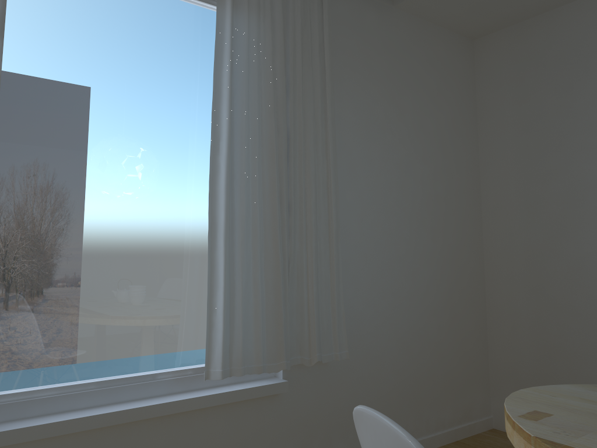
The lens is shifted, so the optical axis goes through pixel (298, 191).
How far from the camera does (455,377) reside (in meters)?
3.26

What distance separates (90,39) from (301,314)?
1.56m

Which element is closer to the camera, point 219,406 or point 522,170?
point 219,406

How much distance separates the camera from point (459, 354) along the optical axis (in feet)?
10.9

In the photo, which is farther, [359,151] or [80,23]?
[359,151]

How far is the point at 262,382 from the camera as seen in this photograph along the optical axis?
243 cm

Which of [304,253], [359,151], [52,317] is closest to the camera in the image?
[52,317]

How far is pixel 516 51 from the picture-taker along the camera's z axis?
350cm

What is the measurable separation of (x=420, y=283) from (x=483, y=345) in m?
0.75

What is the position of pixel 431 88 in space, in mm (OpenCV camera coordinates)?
(878, -682, 3418)

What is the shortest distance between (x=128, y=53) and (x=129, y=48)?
0.08 feet

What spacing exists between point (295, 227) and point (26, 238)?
3.84ft

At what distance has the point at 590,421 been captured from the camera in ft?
4.15

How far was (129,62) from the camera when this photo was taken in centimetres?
229

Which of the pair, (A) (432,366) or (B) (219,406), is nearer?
(B) (219,406)

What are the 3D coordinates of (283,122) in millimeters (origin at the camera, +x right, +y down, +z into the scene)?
(-76, -340, 2533)

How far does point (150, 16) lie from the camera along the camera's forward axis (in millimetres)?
2378

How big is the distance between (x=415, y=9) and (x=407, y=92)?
54cm

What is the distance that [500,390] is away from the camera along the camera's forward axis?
3405 millimetres

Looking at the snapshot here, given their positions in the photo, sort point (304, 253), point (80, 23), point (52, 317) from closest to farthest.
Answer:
point (52, 317) → point (80, 23) → point (304, 253)

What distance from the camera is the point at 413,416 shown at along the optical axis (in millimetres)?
2999

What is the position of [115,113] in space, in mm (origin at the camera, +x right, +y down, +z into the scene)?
(-793, -337, 2232)

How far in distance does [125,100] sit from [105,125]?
0.49 feet
